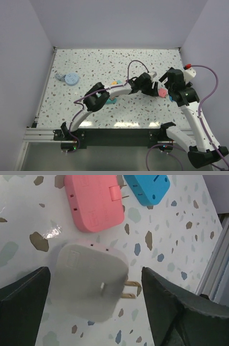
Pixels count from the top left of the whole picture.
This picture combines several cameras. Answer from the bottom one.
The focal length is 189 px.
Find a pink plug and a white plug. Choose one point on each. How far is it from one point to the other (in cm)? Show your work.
Pink plug: at (94, 196), depth ≈ 17.8 cm
White plug: at (92, 284), depth ≈ 14.4 cm
Gap in the image plane ≈ 7.5 cm
Depth gap = 17.8 - 14.4 = 3.4 cm
Distance = √(gap in the image plane² + depth gap²) = √(7.5² + 3.4²) = 8.2 cm
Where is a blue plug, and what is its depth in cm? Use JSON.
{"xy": [145, 179], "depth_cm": 22.2}
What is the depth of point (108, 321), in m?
0.214
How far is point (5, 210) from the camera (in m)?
0.146
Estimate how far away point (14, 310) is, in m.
0.091
